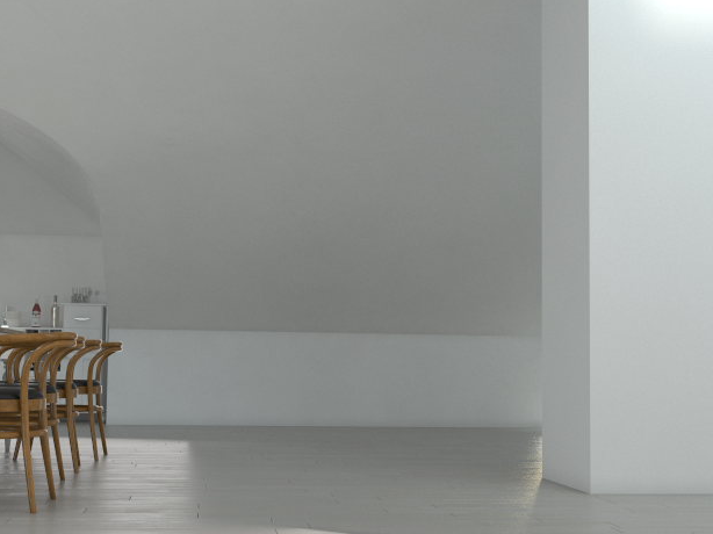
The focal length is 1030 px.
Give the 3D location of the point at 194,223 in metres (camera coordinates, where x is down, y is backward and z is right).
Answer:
(-0.37, -8.74, -1.38)

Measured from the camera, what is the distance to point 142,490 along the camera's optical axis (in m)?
4.82

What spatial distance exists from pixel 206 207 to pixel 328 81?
1624 millimetres

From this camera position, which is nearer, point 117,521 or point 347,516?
point 117,521

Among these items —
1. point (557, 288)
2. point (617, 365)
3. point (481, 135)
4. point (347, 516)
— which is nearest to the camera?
point (347, 516)

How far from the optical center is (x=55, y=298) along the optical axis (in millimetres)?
10055

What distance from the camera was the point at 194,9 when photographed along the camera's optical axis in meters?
7.16

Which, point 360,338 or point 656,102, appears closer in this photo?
point 656,102

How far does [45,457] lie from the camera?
4433mm

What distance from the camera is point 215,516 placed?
407 cm

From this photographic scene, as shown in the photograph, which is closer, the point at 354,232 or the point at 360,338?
the point at 354,232

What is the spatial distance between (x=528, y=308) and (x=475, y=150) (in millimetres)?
2210

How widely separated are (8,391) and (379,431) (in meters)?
5.58

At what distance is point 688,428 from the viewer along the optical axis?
16.8 ft

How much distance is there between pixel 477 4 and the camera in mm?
7339

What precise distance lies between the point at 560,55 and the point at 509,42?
2.04 meters

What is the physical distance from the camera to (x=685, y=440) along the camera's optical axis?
513 cm

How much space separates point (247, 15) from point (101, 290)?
13.8 ft

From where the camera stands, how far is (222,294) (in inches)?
373

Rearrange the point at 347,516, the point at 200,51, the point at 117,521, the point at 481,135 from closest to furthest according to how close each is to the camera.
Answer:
1. the point at 117,521
2. the point at 347,516
3. the point at 200,51
4. the point at 481,135

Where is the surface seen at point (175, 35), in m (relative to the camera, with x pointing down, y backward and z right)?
(-1.65, -7.31, -1.28)

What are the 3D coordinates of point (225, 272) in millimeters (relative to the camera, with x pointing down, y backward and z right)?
(48, -9237, -1179)

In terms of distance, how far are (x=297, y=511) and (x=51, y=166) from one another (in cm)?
573
